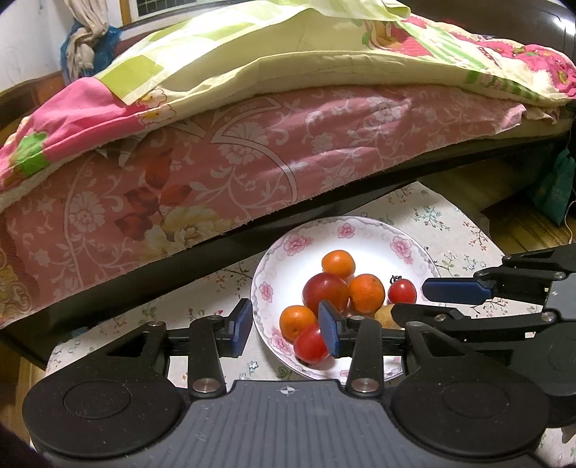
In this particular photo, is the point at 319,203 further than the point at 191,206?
Yes

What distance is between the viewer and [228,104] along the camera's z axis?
0.726ft

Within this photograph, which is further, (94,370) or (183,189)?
(183,189)

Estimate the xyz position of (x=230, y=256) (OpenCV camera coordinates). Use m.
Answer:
(-0.062, 0.015, 0.291)

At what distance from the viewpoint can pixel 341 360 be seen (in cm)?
21.4

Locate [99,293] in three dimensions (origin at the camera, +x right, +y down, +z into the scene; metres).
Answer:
(-0.215, 0.058, 0.247)

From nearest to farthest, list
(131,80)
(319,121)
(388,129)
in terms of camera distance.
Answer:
(131,80) < (319,121) < (388,129)

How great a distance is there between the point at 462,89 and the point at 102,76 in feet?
1.522

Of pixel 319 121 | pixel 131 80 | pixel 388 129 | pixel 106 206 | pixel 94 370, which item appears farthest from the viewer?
pixel 388 129

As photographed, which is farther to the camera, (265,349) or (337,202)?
(337,202)

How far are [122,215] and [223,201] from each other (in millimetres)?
99

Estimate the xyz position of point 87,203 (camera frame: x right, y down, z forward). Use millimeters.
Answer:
(-187, -37, 197)

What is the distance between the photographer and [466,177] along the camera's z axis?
38.5 centimetres

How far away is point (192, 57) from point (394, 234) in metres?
0.266

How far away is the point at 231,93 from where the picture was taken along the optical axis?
0.655 feet

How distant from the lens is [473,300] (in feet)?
0.470

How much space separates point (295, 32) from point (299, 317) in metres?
0.307

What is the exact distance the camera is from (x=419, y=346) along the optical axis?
0.244 feet

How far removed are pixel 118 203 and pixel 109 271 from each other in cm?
7.7

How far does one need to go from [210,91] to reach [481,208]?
55.2 cm

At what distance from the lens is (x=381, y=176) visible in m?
0.307

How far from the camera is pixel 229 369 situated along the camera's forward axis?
224mm

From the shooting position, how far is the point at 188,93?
18.4cm
